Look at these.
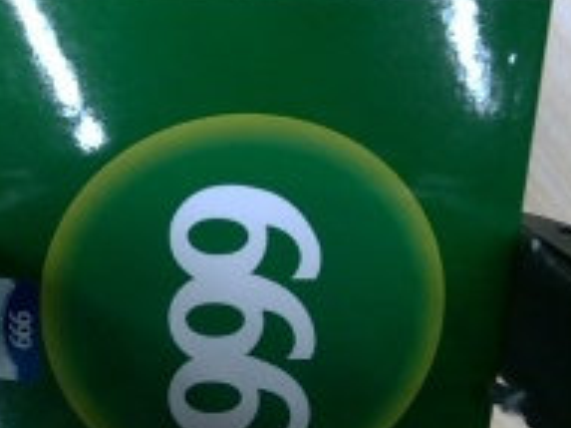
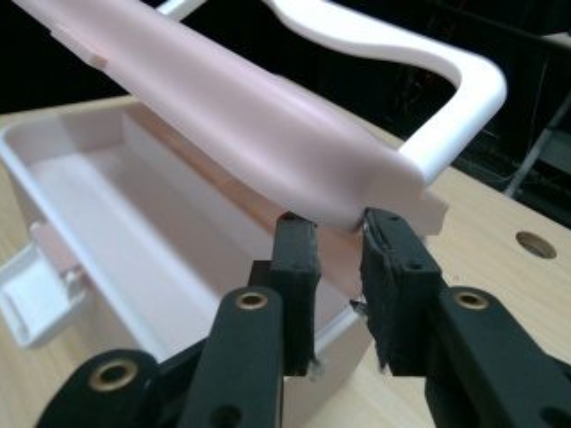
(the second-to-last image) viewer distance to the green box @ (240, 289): 3.3 inches
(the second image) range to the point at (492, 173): 78.0 inches
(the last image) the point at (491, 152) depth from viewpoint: 83.9 inches
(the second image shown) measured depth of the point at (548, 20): 58.1 inches
